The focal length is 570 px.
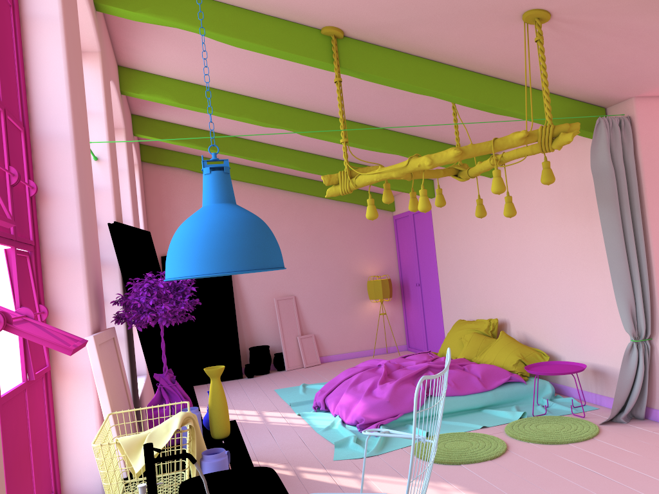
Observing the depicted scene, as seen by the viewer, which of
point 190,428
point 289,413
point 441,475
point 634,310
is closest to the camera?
point 190,428

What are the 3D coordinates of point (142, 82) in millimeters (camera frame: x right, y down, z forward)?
(-2057, -1882, 6280)

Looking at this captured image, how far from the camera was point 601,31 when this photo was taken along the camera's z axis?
4125 millimetres

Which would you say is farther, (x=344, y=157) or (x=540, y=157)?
(x=540, y=157)

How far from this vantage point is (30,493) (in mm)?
2272

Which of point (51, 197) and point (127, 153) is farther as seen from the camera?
point (127, 153)

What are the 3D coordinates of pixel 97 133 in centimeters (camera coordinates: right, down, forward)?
(-183, -95, 451)

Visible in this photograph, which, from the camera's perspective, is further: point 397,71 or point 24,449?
point 397,71

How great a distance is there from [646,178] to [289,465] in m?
4.06

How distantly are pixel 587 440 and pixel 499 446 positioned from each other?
29.7 inches

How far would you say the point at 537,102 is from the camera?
17.1 feet

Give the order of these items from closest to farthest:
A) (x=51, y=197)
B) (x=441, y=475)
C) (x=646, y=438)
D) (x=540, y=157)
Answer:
(x=51, y=197) → (x=441, y=475) → (x=646, y=438) → (x=540, y=157)

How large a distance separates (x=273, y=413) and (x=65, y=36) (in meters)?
5.17

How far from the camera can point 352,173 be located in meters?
4.71

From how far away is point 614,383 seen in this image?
5.65m

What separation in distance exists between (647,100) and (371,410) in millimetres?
3925

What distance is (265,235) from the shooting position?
2392mm

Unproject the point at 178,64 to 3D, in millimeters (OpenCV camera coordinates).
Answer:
(-1568, -1970, 5928)

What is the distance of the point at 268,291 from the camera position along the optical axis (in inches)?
402

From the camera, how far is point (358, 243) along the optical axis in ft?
35.1

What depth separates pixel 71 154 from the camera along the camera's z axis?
279 centimetres

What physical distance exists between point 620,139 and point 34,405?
4.96 meters

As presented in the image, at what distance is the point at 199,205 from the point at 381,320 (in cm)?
395
